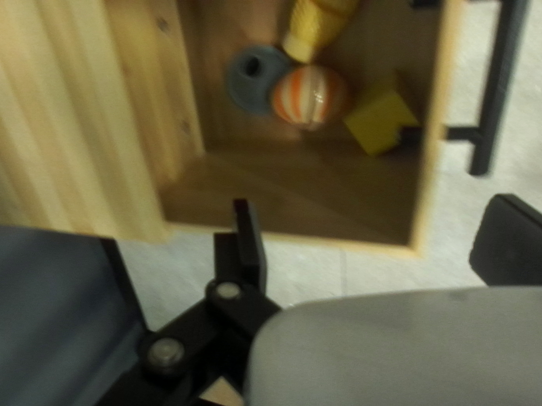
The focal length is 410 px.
Which of the yellow textured toy or the pulled-out drawer is the shorter distance from the camera?
The pulled-out drawer.

Find the depth of the yellow block.
Roughly 289 millimetres.

How far away does the striped orange ball sit from the point where this was shot?
Roughly 306 millimetres.

The yellow block less wide than 19 millimetres?
No.

